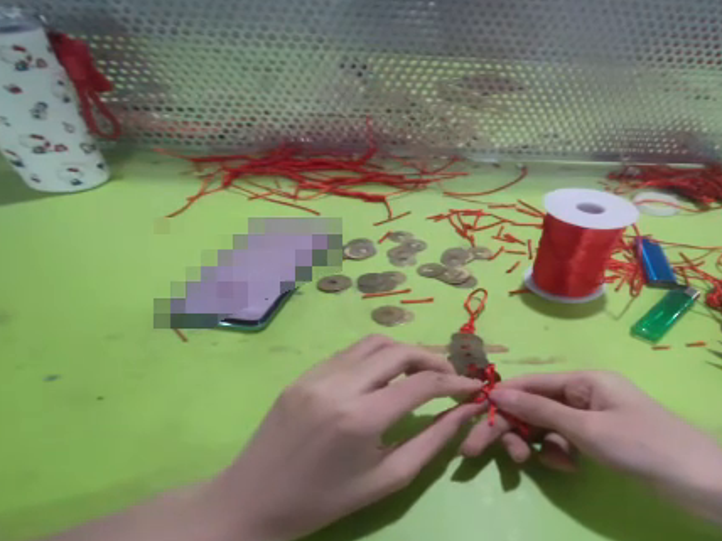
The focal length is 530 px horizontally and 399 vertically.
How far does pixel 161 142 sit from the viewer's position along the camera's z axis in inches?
25.87

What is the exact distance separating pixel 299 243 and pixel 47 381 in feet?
0.672

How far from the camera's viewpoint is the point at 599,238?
35.7cm

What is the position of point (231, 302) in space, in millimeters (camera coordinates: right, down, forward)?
(-89, 31, 409)

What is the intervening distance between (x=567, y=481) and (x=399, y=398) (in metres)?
0.109

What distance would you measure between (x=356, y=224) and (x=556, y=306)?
217 mm

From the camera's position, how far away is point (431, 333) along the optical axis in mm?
373

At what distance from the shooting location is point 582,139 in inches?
28.40

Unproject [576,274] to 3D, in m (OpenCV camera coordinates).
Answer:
(0.164, 0.003, 0.385)

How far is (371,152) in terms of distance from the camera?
638 millimetres

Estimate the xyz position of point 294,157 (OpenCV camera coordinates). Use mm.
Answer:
(-70, -169, 639)

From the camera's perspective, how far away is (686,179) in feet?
1.799

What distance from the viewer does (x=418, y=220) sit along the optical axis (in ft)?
1.704

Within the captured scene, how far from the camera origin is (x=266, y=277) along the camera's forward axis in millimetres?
432

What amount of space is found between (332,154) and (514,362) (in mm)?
421

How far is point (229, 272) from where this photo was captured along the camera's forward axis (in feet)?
1.436

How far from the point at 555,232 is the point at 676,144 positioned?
491mm
